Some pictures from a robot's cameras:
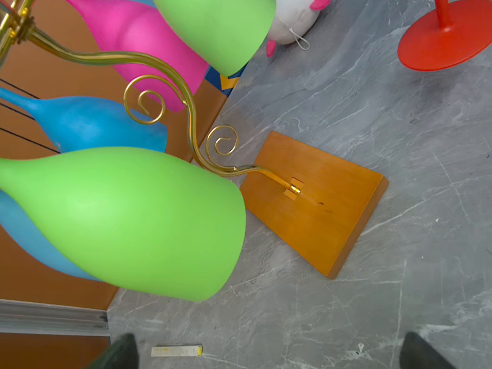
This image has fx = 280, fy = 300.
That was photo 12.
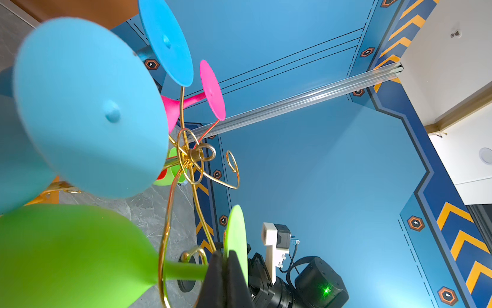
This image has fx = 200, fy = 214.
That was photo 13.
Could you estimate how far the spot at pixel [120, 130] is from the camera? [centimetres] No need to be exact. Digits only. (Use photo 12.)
30

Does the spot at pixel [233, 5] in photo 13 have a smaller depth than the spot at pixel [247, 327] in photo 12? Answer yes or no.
no

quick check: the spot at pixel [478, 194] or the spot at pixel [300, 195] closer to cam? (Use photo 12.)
spot at pixel [478, 194]

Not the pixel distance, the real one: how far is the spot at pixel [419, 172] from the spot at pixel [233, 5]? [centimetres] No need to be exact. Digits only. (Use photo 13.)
81

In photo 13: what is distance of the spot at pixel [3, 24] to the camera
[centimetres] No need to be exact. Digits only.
30

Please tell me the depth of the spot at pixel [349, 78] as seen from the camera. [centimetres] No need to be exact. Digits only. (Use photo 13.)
87

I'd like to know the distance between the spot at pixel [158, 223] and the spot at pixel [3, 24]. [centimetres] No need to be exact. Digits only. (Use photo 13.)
54

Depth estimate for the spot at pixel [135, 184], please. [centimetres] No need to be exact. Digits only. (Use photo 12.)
15

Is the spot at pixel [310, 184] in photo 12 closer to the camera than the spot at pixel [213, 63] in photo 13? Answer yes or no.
yes

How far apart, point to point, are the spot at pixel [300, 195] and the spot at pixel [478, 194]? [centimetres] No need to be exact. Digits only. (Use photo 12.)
19

